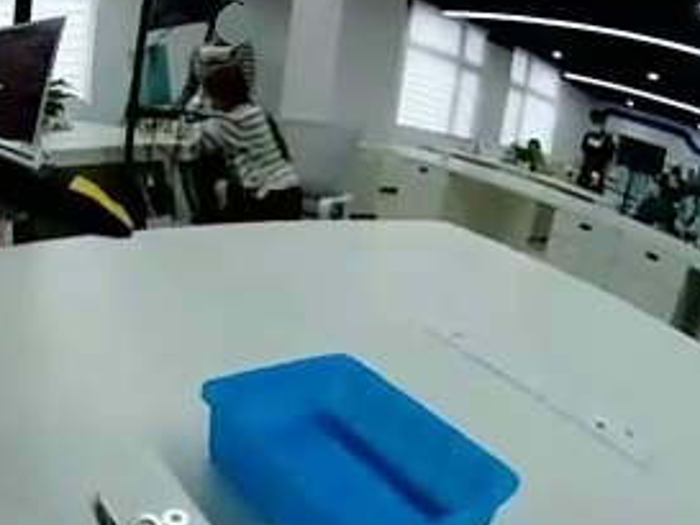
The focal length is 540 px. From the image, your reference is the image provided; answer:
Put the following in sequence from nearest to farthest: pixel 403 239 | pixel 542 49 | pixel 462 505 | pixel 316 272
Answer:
pixel 462 505
pixel 316 272
pixel 403 239
pixel 542 49

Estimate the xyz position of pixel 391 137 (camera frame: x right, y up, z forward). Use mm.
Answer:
(390, 1161, 4883)

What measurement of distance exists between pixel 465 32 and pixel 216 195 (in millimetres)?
4296

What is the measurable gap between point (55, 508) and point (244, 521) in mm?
113

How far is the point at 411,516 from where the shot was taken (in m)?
0.305

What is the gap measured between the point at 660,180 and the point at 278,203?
3766 millimetres

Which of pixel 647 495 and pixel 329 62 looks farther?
pixel 329 62

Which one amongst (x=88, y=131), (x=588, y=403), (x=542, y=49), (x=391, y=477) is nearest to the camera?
(x=391, y=477)

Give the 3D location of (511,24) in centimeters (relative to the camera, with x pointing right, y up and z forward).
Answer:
(183.6, 274.7, 549.7)

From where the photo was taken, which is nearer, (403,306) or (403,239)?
(403,306)

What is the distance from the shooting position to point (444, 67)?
5555 millimetres

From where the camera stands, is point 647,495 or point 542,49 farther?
point 542,49

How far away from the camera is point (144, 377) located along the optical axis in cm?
40.6

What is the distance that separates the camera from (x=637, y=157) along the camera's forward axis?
4.472 meters

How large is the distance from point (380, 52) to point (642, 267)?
2944mm

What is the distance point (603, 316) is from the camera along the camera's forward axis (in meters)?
0.870

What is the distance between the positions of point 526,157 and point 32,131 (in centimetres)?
498.0

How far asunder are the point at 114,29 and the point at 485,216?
311.5cm

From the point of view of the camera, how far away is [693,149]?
17.068 ft

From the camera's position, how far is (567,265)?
102.62 inches

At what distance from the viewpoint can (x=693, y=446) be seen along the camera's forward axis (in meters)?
0.481

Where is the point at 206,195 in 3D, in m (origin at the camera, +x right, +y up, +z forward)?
(-0.670, 0.336, 2.532)

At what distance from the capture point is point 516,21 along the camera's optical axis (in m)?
5.409
